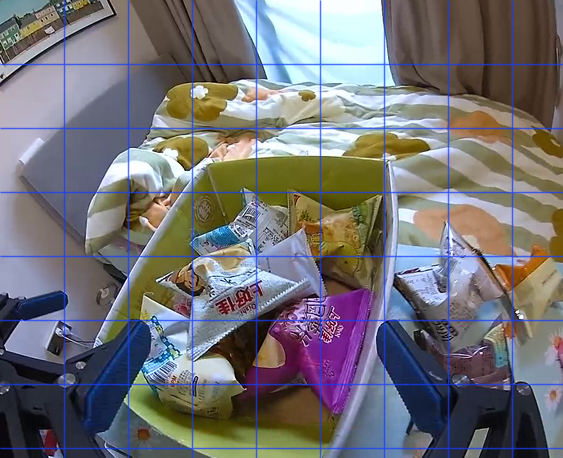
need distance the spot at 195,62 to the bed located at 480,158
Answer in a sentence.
Measured in 3D, the distance from the spot at 195,62 to the bed located at 480,158 is 1567 mm.
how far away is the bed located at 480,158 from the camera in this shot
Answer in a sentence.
The distance between the lens and the bed located at 480,158 is 655 mm.
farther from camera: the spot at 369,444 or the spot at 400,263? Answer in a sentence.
Comparing the spot at 369,444 with the spot at 400,263, the object at greater depth is the spot at 400,263.
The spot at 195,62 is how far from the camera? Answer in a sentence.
The distance between the lens and the spot at 195,62 is 1366 mm.
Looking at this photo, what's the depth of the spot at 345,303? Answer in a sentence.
Seen from the camera, the spot at 345,303 lies at a depth of 244 mm.
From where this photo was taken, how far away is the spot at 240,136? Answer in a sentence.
The distance between the camera and the spot at 240,136 comes out to 1108 mm.
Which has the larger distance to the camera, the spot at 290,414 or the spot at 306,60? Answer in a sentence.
In this photo, of the spot at 290,414 and the spot at 306,60, the more distant one is the spot at 306,60.
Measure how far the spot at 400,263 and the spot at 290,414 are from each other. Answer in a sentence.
distance from the spot at 400,263 to the spot at 290,414 is roughly 247 mm
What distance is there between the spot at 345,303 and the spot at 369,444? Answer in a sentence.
In the real scene, the spot at 345,303 and the spot at 369,444 are separated by 172 mm, point to point.
